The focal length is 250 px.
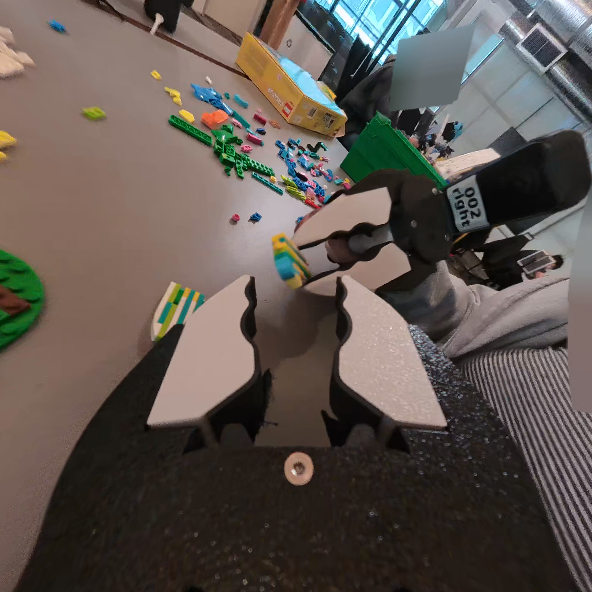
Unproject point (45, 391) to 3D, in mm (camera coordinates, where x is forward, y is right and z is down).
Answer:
(109, -110, 42)

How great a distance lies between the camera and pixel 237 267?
0.220 m

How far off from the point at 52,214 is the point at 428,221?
26.2 centimetres

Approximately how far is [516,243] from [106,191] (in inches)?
203.75

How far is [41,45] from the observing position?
222mm

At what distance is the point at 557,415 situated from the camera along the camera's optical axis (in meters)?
0.178

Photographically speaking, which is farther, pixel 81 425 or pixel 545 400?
pixel 545 400

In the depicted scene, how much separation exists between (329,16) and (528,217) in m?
6.166

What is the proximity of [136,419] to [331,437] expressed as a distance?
0.156 m

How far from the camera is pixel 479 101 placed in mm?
4802

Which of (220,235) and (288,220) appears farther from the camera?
(288,220)

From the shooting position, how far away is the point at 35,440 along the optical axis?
10.0 centimetres

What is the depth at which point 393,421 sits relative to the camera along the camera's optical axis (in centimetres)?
6.2

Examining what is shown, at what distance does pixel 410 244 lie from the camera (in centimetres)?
19.8

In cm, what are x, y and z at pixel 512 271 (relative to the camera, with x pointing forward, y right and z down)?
(383.7, 334.2, -37.4)

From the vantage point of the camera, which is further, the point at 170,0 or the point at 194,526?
the point at 170,0

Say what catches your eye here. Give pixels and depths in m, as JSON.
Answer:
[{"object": "yellow box", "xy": [288, 86], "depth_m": 0.519}, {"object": "green bin", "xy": [384, 151], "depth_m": 0.549}]

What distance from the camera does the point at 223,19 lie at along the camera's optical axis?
3.614 meters
